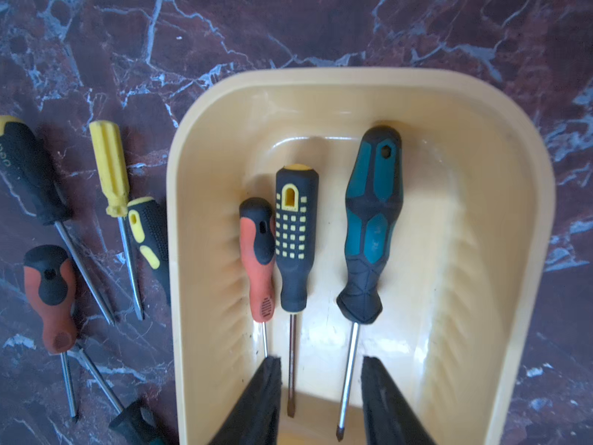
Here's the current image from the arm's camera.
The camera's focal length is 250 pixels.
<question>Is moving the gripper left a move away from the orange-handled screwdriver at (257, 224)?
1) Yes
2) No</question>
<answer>2) No</answer>
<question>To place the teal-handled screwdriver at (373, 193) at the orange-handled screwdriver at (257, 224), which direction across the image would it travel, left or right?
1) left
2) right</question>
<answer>1) left</answer>
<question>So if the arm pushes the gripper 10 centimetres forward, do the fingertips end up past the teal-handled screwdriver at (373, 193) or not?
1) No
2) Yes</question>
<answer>2) Yes</answer>
